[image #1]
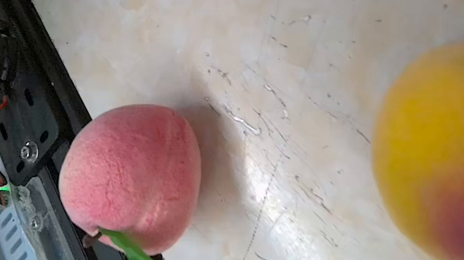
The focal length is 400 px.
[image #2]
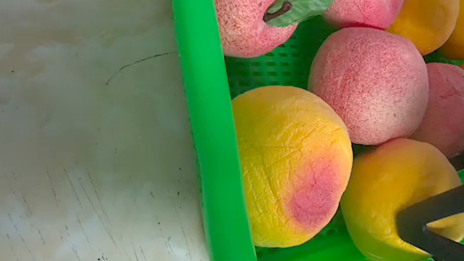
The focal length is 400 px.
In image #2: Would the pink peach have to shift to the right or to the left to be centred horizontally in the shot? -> left
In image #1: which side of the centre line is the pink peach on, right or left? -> left
